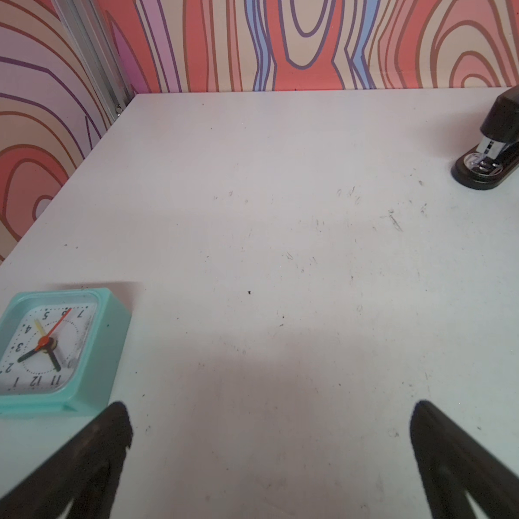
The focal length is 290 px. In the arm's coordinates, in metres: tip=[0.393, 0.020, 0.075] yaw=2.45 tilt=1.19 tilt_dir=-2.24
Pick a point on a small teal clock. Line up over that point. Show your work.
Small teal clock: pixel (46, 366)
Where the gripper would land: (274, 459)
Error right in the image ≈ -0.115 m
Error up in the image ≈ 0.036 m
Image right, in the arm's axes = (cos(yaw), sin(yaw)) = (cos(2.45), sin(2.45)) = (-0.770, 0.638)
Image up, in the arm's axes = (-sin(yaw), cos(yaw)) = (-0.638, -0.770)
Move = error right × image right + error up × image up = -0.115 × (-0.770, 0.638) + 0.036 × (-0.638, -0.770) = (0.066, -0.101) m
Target = tip + move = (0.393, 0.020) + (0.066, -0.101) = (0.459, -0.081) m
Distance to move = √(0.066² + (-0.101)²) = 0.121 m
Lined up before the move (within 0.02 m)? 0.121 ≥ 0.02, so no
